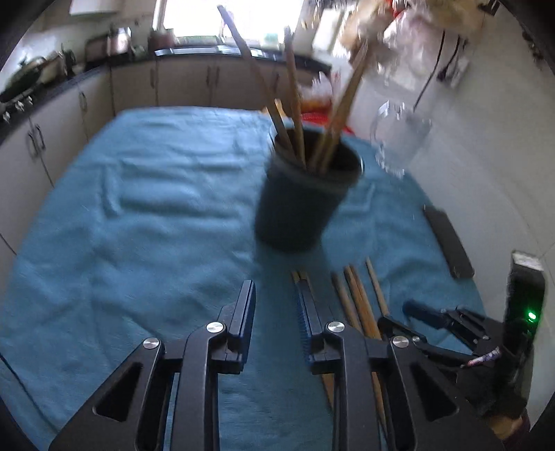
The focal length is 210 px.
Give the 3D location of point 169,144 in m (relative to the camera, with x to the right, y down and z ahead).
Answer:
(-0.169, -0.138, 0.289)

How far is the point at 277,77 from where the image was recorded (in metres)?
1.067

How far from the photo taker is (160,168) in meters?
0.250

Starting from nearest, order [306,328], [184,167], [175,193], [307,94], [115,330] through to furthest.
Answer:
[306,328] → [115,330] → [175,193] → [184,167] → [307,94]

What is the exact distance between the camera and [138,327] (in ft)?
0.431

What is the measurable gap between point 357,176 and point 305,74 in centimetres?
130.4

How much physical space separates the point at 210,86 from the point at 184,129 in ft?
3.427

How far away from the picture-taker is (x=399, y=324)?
15.7cm

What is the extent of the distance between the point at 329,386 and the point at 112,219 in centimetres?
26.7

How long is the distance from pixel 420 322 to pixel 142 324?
285mm

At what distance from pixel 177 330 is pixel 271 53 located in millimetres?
1691

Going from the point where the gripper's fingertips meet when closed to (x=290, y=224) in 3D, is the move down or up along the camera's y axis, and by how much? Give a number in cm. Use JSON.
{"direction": "up", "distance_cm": 4.1}

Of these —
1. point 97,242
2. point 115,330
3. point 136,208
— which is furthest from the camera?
point 136,208

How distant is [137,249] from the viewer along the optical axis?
0.172 meters

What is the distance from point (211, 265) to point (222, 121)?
12.30 inches

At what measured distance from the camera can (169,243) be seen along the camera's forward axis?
7.37 inches

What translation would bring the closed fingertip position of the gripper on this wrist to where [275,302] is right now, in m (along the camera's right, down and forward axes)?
(0.000, 0.027, 0.048)

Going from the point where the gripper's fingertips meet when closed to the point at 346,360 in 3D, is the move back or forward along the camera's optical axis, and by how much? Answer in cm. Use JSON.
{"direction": "back", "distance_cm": 7.2}

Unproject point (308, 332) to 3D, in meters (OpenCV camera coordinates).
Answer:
(0.013, 0.040, 0.077)

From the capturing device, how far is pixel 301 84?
1113 millimetres

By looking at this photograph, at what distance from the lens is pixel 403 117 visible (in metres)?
0.337

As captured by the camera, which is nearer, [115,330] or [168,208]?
[115,330]

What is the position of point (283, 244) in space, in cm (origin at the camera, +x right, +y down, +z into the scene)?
(0.7, 1.2, 20.4)

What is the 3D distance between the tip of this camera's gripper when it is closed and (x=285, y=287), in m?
0.062

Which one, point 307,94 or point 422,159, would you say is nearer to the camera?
point 422,159

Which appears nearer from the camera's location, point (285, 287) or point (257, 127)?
point (285, 287)

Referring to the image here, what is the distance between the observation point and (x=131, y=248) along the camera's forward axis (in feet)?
0.563
